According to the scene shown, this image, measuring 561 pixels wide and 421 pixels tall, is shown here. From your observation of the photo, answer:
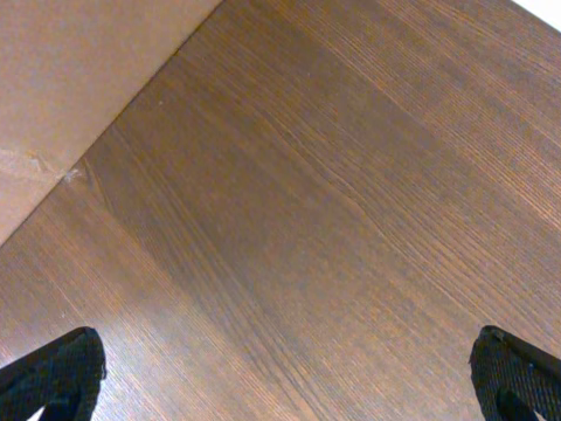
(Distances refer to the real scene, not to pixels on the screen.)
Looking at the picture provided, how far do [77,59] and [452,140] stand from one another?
0.349 metres

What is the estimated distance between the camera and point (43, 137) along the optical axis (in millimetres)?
373

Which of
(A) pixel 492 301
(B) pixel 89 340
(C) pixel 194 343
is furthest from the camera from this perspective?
(C) pixel 194 343

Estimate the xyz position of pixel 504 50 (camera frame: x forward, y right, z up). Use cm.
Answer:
(35.1, 21.3, 15.2)

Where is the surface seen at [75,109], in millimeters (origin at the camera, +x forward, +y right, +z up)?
(377, -201, 99)

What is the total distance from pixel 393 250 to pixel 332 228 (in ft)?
0.196

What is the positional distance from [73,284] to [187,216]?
146mm

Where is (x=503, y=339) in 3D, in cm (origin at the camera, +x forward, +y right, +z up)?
(8.1, 4.9, -2.9)

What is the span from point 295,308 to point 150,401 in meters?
0.172

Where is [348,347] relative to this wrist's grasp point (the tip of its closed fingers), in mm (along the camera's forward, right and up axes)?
(249, 60, -91)

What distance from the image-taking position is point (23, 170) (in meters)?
0.383

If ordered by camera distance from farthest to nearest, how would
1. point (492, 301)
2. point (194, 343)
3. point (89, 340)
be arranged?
point (194, 343) → point (492, 301) → point (89, 340)

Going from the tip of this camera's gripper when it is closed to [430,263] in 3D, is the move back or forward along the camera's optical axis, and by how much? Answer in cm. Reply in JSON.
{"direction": "forward", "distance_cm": 24.4}

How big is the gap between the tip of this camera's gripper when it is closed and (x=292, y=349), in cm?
27.6

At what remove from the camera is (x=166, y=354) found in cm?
37.8

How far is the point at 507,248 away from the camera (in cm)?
32.7

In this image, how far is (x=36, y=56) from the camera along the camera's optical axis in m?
0.314

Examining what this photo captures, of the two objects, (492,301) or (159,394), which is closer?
(492,301)

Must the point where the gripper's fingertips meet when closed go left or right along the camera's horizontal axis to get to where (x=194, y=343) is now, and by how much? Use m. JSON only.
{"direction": "left", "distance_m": 0.086}

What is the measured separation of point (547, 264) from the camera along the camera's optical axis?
31.9 cm

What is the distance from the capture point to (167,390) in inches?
14.67

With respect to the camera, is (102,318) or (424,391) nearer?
(424,391)

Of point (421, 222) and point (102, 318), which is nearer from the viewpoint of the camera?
point (421, 222)

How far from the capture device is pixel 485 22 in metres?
0.358

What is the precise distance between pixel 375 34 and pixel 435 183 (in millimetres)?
162

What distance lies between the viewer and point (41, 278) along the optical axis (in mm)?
417

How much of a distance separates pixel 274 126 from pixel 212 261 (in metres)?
0.149
